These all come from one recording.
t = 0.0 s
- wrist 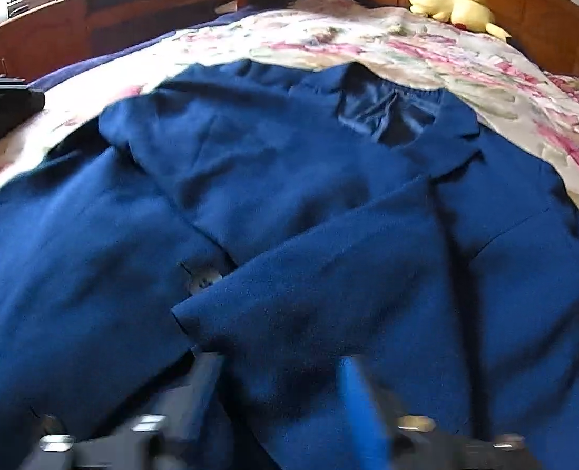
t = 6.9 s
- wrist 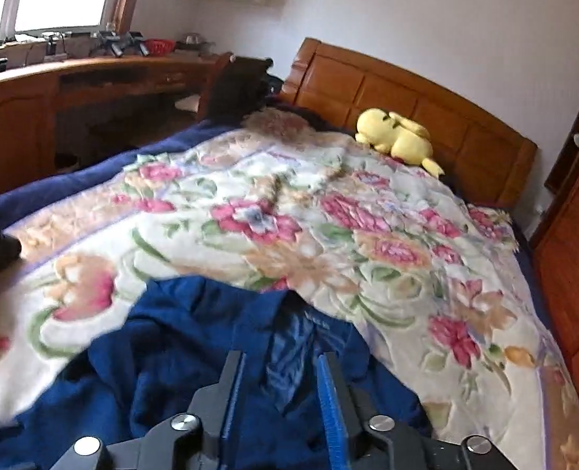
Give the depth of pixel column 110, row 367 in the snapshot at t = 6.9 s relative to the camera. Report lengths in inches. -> 12.2
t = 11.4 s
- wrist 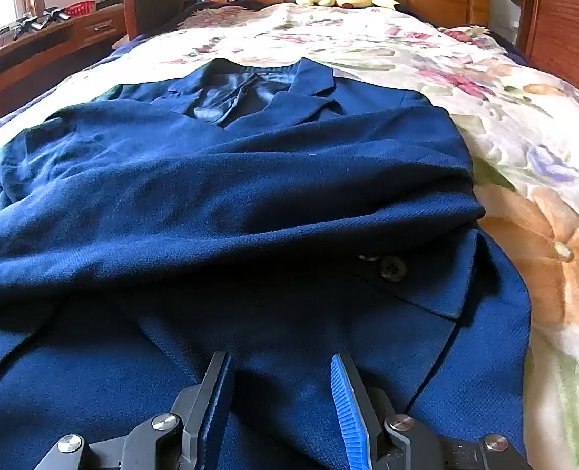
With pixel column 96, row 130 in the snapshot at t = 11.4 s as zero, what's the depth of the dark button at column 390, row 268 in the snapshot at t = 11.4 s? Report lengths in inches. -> -5.4
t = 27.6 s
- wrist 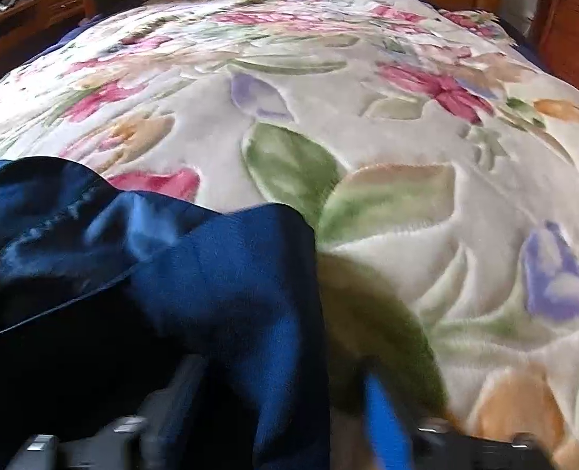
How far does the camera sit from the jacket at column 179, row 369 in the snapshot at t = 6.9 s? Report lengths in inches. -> 13.7
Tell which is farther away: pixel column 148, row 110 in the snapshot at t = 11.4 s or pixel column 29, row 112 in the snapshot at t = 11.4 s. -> pixel column 29, row 112 in the snapshot at t = 11.4 s
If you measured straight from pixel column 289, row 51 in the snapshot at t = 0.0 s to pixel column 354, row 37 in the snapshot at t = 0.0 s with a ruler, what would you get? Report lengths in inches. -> 10.7
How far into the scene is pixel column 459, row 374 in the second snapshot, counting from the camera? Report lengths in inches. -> 19.5
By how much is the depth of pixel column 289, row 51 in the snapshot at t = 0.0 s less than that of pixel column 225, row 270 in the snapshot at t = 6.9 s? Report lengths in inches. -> 4.7
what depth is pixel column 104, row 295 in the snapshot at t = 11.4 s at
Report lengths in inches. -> 5.1
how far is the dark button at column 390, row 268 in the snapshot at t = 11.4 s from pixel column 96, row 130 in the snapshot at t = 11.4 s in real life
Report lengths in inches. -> 11.5
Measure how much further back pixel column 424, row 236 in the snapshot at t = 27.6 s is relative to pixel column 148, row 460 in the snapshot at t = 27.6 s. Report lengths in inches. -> 5.2
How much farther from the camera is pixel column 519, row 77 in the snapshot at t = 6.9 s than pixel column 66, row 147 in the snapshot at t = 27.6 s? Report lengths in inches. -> 41.1
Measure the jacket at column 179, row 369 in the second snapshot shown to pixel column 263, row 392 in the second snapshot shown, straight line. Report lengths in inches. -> 4.1
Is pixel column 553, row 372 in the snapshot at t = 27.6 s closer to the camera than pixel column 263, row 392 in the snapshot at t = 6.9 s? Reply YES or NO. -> YES
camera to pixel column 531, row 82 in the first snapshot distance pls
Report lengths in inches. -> 23.8
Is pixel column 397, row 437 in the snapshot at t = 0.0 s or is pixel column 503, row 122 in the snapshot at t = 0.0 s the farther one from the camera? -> pixel column 503, row 122 in the snapshot at t = 0.0 s
